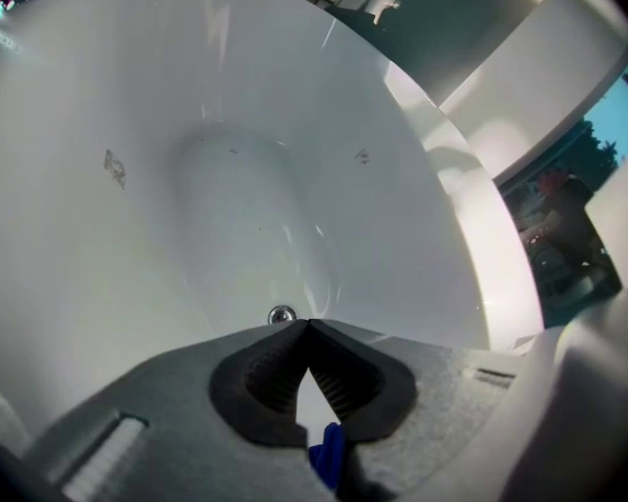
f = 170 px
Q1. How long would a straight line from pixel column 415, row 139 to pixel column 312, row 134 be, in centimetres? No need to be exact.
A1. 31 centimetres

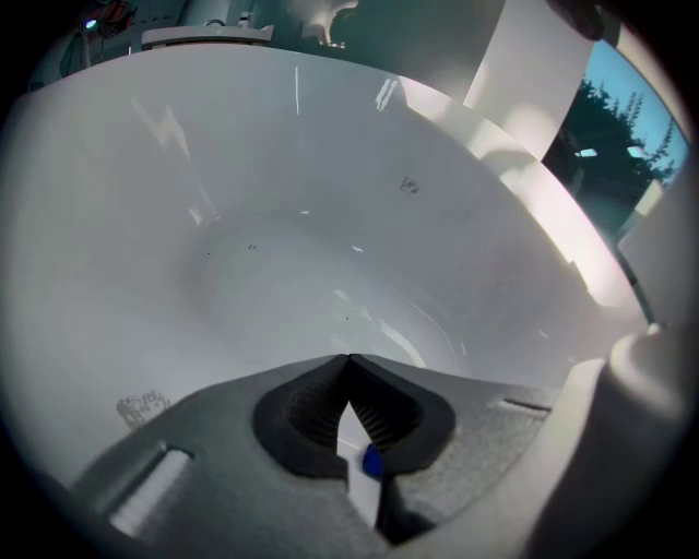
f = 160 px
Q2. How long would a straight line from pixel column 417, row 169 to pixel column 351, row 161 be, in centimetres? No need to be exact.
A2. 16 centimetres

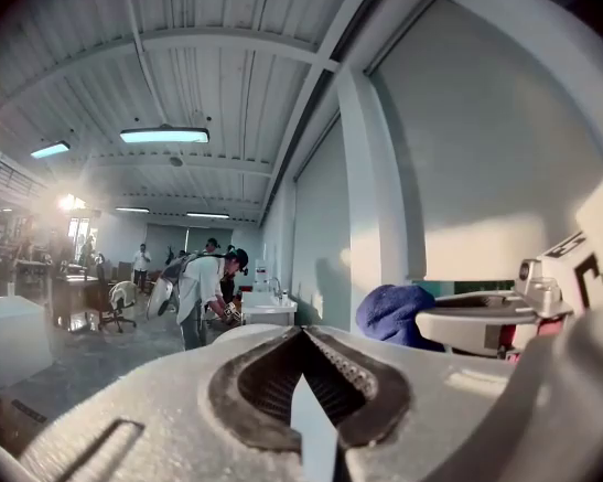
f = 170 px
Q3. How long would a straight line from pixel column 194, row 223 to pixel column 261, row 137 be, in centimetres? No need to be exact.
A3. 314 centimetres

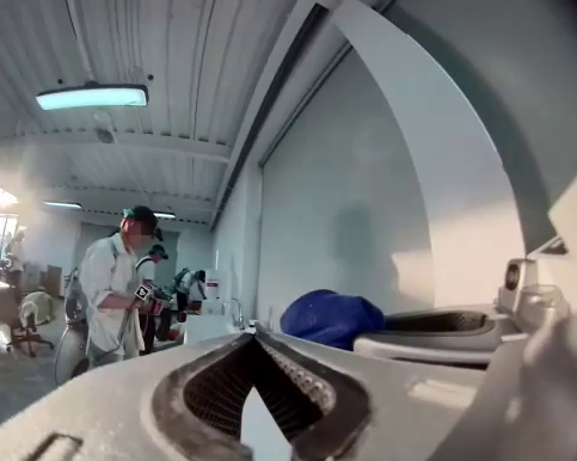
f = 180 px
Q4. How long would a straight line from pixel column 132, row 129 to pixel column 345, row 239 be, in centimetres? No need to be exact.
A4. 258 centimetres

